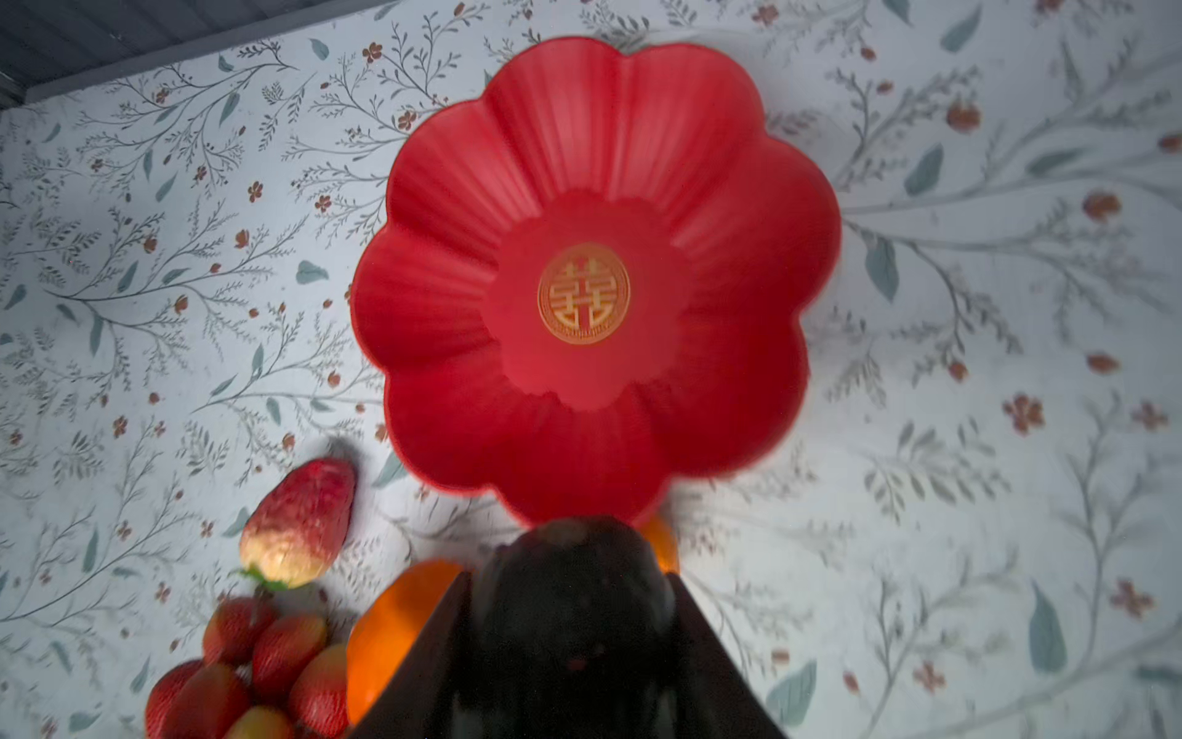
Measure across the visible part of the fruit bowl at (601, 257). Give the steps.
True span: about 23.1 cm
Edges: (382, 228), (801, 331)
Apparent span = sqrt((801 - 382)^2 + (331 - 228)^2) = 431 px
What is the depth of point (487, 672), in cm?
6.5
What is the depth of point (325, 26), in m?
0.359
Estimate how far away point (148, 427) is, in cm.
33.4
